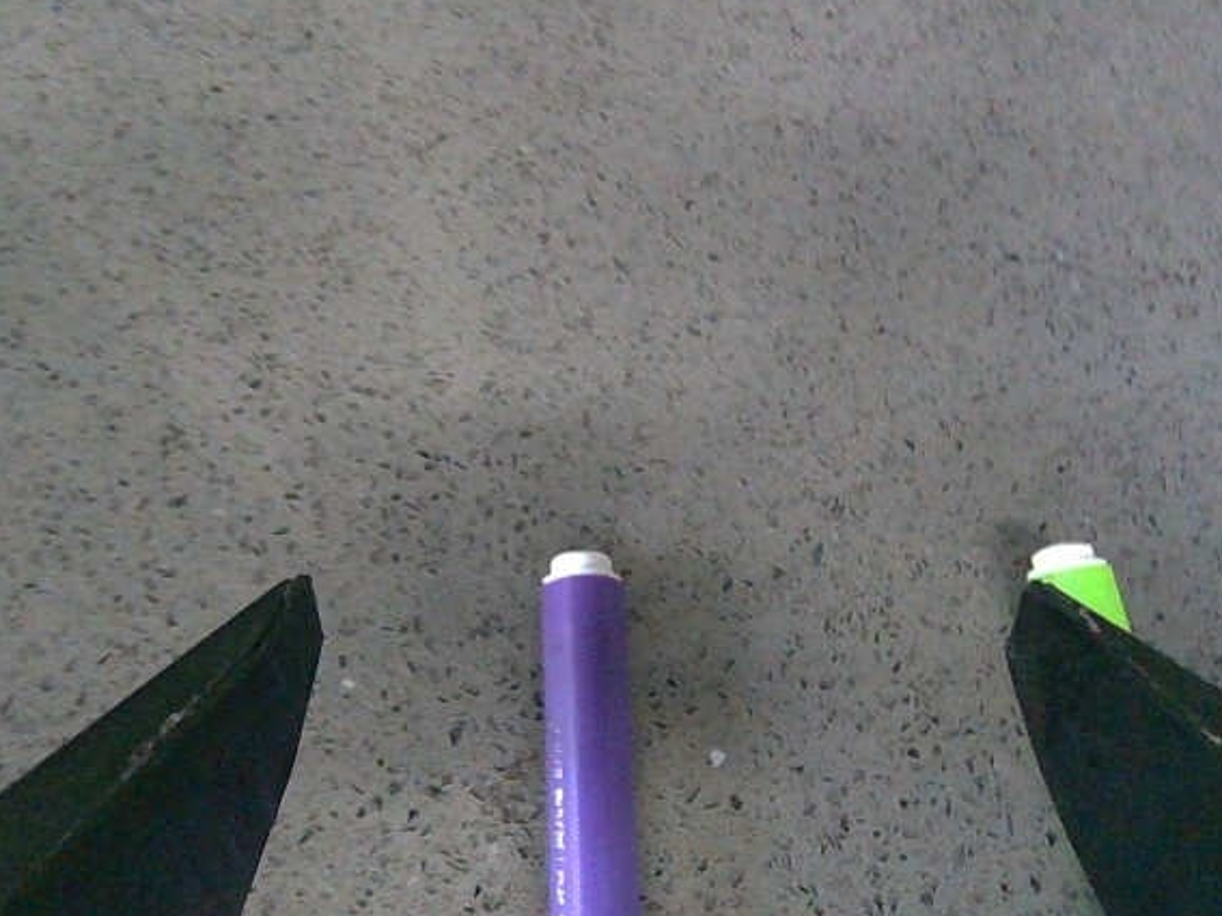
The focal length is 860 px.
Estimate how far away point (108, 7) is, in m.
0.232
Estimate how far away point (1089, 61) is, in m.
0.244
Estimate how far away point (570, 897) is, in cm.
14.0
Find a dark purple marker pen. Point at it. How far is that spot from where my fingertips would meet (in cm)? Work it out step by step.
Where the fingertips would meet: at (655, 616), depth ≈ 10.2 cm
Dark purple marker pen: at (591, 800), depth ≈ 14.6 cm
Ahead = object depth - fingertip depth = 14.6 - 10.2 = 4.4 cm
Right of the fingertips ≈ -0.7 cm
Down from the fingertips ≈ 4.1 cm
Straight-line distance = √(ahead² + right² + down²) = √(4.4² + (-0.7)² + 4.1²) = 6.1 cm
